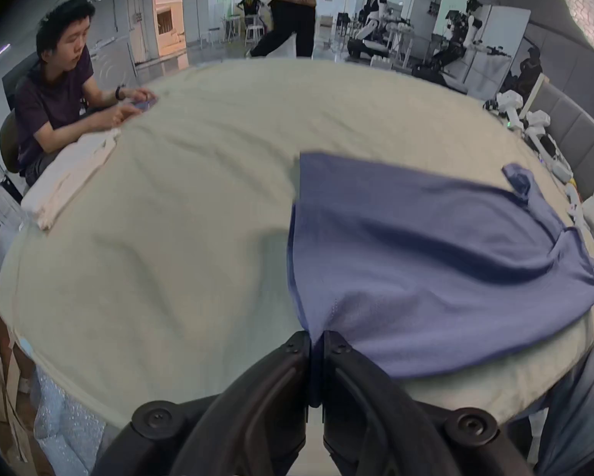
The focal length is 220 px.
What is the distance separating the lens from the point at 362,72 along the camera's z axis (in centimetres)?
63.1

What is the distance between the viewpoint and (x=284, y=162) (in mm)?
289

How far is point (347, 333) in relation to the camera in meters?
0.157

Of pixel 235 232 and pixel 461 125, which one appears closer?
pixel 235 232

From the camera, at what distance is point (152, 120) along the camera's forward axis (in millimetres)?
400

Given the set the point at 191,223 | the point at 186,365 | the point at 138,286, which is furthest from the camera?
the point at 191,223

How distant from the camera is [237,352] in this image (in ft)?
0.520

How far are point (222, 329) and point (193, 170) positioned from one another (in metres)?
0.223

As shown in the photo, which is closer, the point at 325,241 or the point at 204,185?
the point at 325,241

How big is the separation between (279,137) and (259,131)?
4.1 cm

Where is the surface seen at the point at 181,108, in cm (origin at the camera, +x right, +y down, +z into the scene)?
(-28.9, -31.3, 42.4)

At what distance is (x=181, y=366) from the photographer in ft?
0.486

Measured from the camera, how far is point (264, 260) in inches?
8.11

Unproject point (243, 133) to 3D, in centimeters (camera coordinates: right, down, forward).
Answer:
(-9.3, -17.4, 33.5)

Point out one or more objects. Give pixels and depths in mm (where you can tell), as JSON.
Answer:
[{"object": "seated person", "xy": [60, 99]}, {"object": "shirt", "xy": [430, 262], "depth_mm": 200}]

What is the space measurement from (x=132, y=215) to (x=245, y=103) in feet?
1.089

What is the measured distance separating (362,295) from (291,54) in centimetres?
411.4

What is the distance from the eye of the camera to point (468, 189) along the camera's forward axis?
271mm
